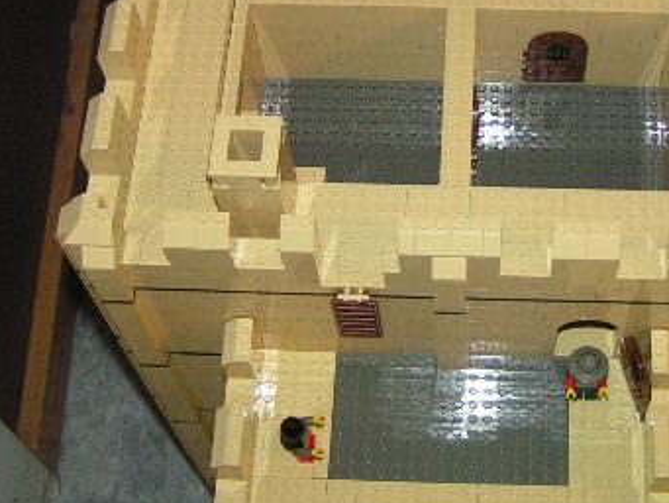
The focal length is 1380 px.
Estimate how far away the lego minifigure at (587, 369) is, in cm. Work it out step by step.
Edges: (586, 345), (586, 399)
True span ≈ 2.9 cm
Apparent span = 399 - 345 = 54 px
Depth = focal length × true span / apparent span = 1380 × 2.9 / 54 = 74.1 cm
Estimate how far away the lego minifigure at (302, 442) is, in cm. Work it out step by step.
Edges: (304, 415), (304, 462)
True span ≈ 2.4 cm
Apparent span = 462 - 415 = 47 px
Depth = focal length × true span / apparent span = 1380 × 2.4 / 47 = 70.5 cm
